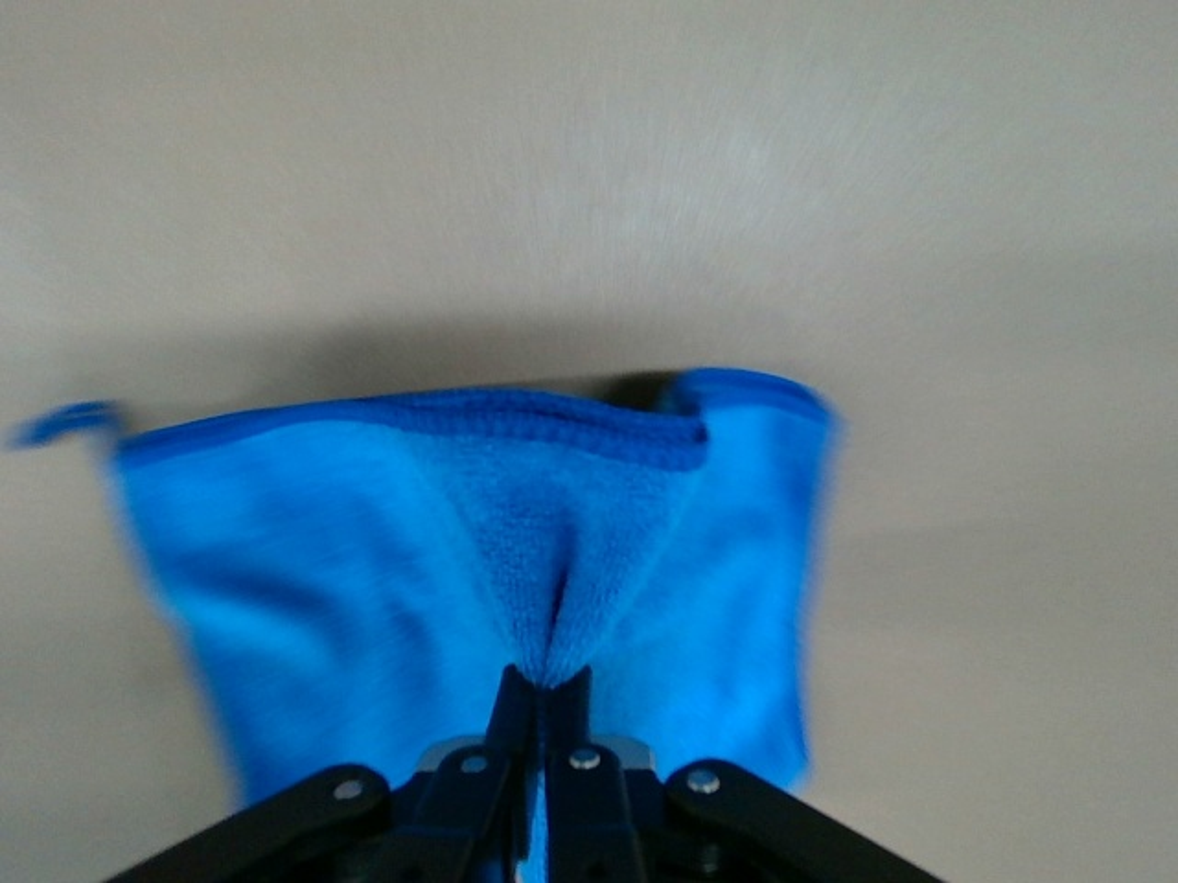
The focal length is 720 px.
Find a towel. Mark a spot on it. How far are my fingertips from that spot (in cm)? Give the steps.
Where the fingertips would meet: at (546, 703), depth ~ 16.4 cm
Towel: at (354, 560), depth ~ 19.1 cm
Forward = object depth - fingertip depth = 19.1 - 16.4 = 2.7 cm
Right of the fingertips ~ -5.3 cm
Down from the fingertips ~ -2.9 cm
Distance = sqrt(forward**2 + right**2 + down**2) = sqrt(2.7**2 + (-5.3)**2 + (-2.9)**2) = 6.6 cm
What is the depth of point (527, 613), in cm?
15.4
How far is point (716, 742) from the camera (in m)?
0.211
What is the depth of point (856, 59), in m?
0.187
